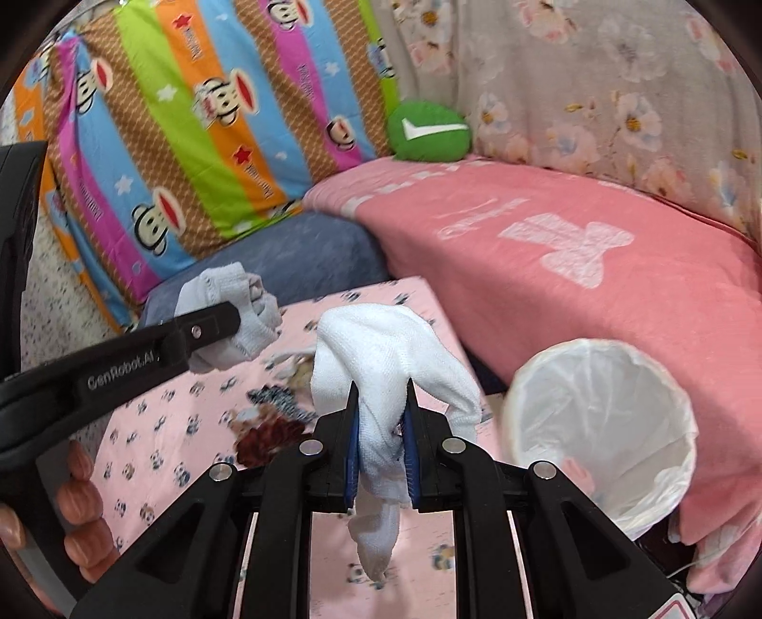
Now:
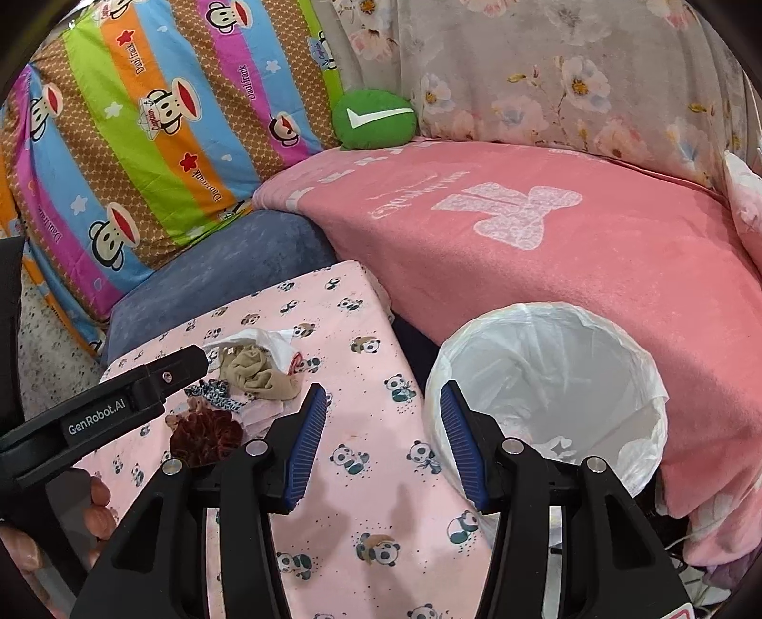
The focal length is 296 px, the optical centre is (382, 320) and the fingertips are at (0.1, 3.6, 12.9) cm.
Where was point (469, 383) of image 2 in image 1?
[528, 407]
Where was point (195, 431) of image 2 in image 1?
[268, 441]
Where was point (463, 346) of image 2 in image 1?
[532, 374]
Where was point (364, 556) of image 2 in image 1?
[440, 566]
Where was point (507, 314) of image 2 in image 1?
[572, 348]
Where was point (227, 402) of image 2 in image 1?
[296, 410]
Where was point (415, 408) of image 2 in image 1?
[491, 429]
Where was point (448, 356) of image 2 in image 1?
[523, 384]
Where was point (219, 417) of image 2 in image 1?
[295, 428]
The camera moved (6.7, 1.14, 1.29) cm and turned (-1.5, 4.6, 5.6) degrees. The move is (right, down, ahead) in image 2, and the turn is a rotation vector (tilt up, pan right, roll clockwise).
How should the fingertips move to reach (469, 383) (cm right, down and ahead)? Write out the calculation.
Match in image 1: (528, 407)
Lens distortion: too large to triangulate
Depth ≈ 34.9 cm
Right of the camera ≈ 10.7 cm
Down from the camera ≈ 7.7 cm
Offset = (right, down, depth) - fingertips = (10.7, 7.7, 34.9) - (0.1, 3.6, 12.9) = (10.6, 4.1, 22.0) cm
If I closed now, would that point be between the fingertips? no
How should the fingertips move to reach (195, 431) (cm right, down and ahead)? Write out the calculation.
Match in image 1: (268, 441)
Lens distortion: too large to triangulate
Depth ≈ 23.3 cm
Right of the camera ≈ -18.4 cm
Down from the camera ≈ 10.8 cm
Offset = (right, down, depth) - fingertips = (-18.4, 10.8, 23.3) - (0.1, 3.6, 12.9) = (-18.5, 7.2, 10.4) cm
If I closed now, would that point be between the fingertips? no
